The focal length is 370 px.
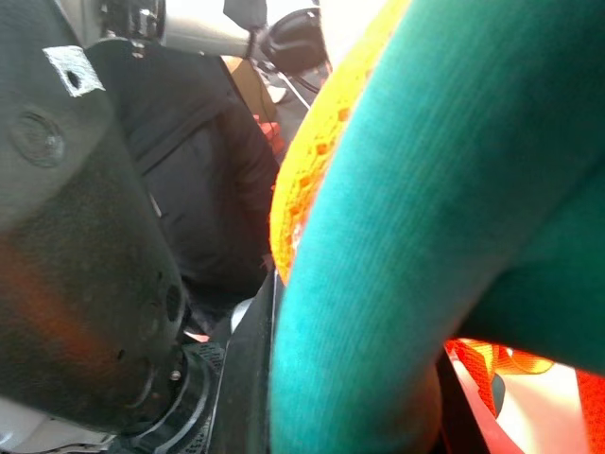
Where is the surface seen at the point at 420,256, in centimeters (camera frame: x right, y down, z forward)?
(1.8, 0.4, 5.4)

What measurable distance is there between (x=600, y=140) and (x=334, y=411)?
0.055 metres

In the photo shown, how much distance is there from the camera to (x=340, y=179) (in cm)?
5.6

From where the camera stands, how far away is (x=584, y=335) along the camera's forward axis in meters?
0.061

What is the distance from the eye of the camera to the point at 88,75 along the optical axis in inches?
6.81

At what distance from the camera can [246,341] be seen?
7.3 cm

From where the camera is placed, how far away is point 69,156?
0.148 m

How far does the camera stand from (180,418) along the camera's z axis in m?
0.231

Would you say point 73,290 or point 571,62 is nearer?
point 571,62

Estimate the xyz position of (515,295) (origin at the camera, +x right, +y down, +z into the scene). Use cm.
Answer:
(3.6, 1.1, 6.1)

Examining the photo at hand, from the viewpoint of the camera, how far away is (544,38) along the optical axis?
4.4cm

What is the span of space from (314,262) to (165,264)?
18.4 cm

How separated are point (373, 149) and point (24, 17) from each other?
16.9 centimetres

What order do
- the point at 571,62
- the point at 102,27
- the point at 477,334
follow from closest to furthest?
the point at 571,62 < the point at 477,334 < the point at 102,27

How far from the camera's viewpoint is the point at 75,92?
0.158 m

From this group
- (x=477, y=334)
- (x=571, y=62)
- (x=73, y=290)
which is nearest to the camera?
(x=571, y=62)

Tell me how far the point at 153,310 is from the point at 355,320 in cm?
17.5

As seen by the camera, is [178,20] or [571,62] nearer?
[571,62]

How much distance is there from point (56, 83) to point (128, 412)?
15.6 centimetres

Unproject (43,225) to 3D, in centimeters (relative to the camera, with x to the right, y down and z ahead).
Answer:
(-9.4, -0.1, 13.5)

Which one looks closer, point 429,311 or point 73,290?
point 429,311

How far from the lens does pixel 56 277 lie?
14.1 cm

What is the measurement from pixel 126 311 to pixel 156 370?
1.83 inches
